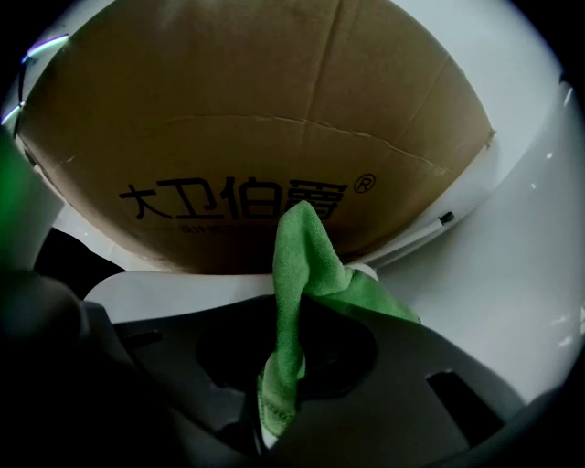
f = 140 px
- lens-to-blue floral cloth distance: Not in view.
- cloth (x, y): (298,265)
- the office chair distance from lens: No office chair visible.
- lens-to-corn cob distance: Can't see any corn cob.
